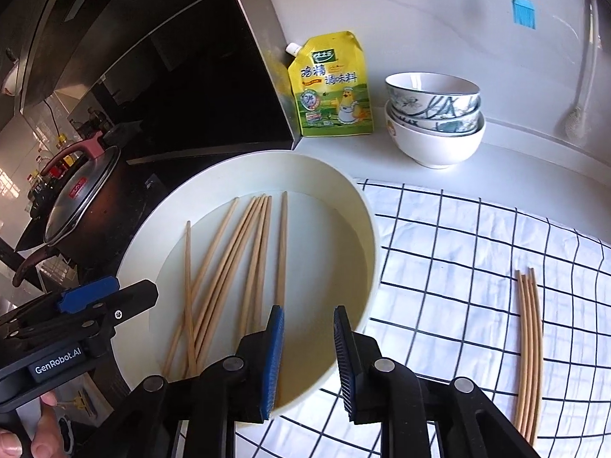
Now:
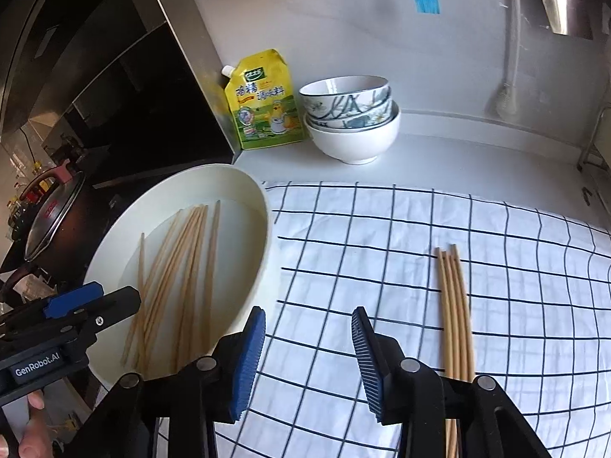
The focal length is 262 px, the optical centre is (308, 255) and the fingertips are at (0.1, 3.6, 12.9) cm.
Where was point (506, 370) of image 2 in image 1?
[564, 396]
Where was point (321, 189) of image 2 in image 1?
[403, 193]
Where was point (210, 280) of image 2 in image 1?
[282, 283]
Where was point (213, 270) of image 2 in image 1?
[285, 272]
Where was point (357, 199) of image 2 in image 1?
[442, 209]
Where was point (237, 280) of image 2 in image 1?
[312, 284]
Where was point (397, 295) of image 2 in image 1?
[483, 317]
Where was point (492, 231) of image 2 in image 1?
[563, 257]
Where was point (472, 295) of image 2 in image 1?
[545, 321]
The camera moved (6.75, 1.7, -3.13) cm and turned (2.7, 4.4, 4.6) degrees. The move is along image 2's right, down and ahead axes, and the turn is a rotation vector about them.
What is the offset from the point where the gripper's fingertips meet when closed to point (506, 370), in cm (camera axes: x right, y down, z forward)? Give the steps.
In image 1: (564, 396)
Lens distortion: too large to triangulate
Depth by eye ≈ 17.4 cm
Right of the camera ≈ 18.6 cm
Down from the camera ≈ 10.8 cm
From the fingertips = (right, down, depth) - fingertips = (18.6, 10.8, 17.4) - (0.1, 3.6, 12.9) = (18.5, 7.2, 4.5) cm
Would the fingertips close on that exact spot? no
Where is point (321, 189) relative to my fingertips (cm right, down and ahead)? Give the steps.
In image 1: (403, 193)
Lens distortion: too large to triangulate
Depth by eye ≈ 32.9 cm
Right of the camera ≈ 1.7 cm
Down from the camera ≈ -8.6 cm
From the fingertips = (right, down, depth) - fingertips = (1.7, -8.6, 32.9) - (0.1, 3.6, 12.9) = (1.6, -12.2, 20.0) cm
Would the fingertips close on that exact spot? no
